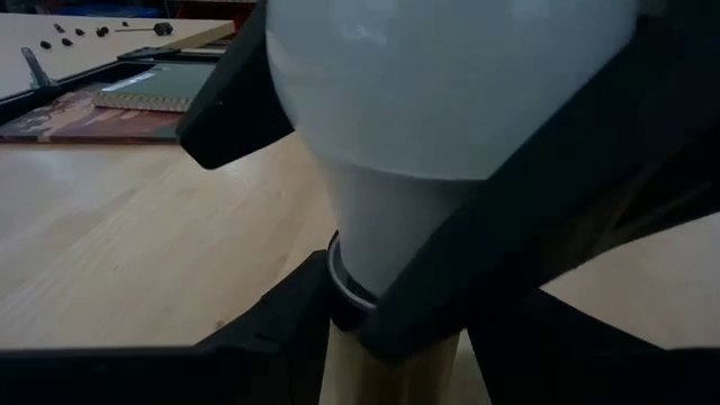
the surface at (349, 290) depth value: 87 millimeters
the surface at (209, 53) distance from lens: 548 millimeters
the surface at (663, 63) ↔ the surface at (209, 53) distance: 606 millimeters
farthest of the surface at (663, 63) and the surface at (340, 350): the surface at (340, 350)
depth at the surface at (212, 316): 176 millimeters
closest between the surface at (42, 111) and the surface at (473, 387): the surface at (473, 387)
